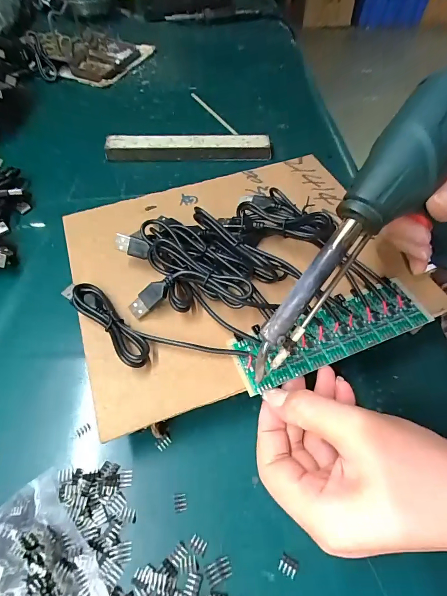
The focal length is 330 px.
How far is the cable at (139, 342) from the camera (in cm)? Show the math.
Edges: (78, 284), (248, 357)
Real size ≈ 12.5 cm
Size in the image = √((248 − 78)² + (357 − 284)²) = 185 px
Depth = focal length × real size ÷ size in the image = 330 × 12.5 ÷ 185 = 22.3 cm
